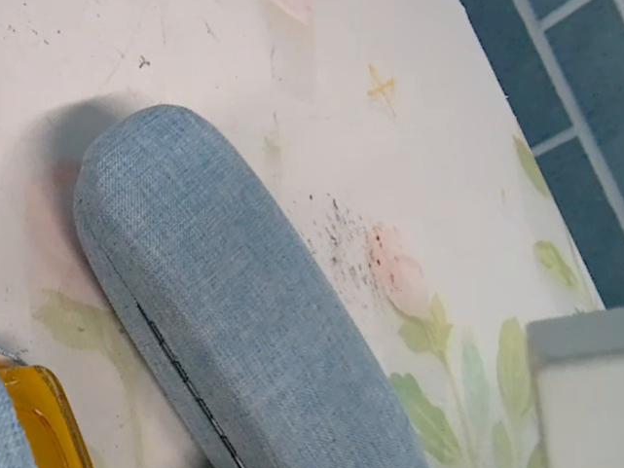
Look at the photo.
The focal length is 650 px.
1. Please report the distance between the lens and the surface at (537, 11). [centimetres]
~51.4 centimeters
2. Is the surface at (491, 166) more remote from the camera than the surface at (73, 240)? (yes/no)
yes
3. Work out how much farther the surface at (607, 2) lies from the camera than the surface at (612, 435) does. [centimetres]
~38.8 centimeters
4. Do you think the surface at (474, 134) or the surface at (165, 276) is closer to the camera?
the surface at (165, 276)
